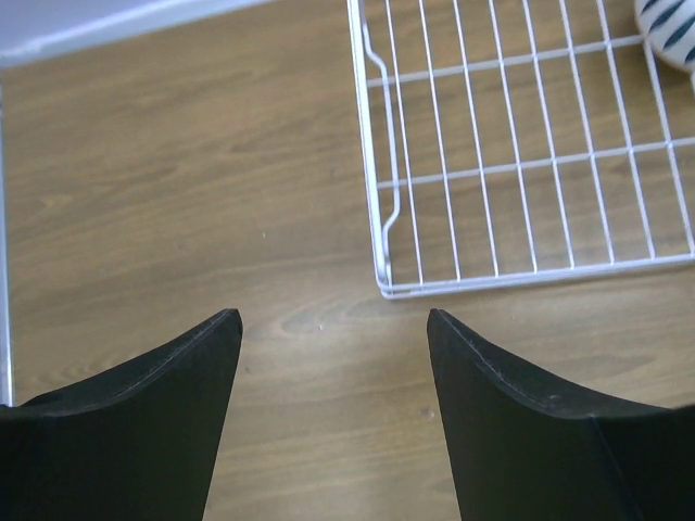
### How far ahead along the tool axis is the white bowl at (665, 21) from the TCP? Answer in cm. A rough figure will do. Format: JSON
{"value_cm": 24}

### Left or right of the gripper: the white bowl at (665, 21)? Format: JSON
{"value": "right"}

